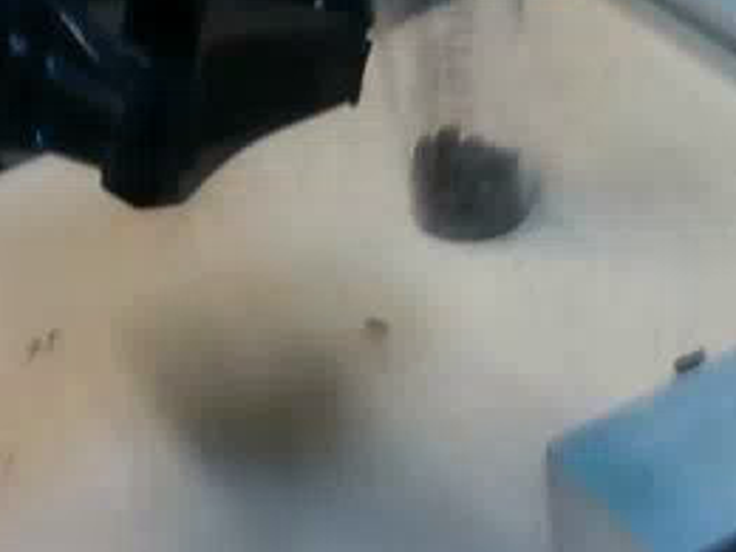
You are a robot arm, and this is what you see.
Is the spot at (128, 346) more remote from the camera than the spot at (635, 9)?
No.
Check which of the spot at (103, 479) and the spot at (372, 100) is farther from the camera.
The spot at (372, 100).
Which one is more distant from the lens: the spot at (561, 154) or the spot at (420, 380)?
The spot at (561, 154).
Measure the straight-line distance from the spot at (372, 100) to the spot at (635, 9). A rough figure will do.
About 11 cm.
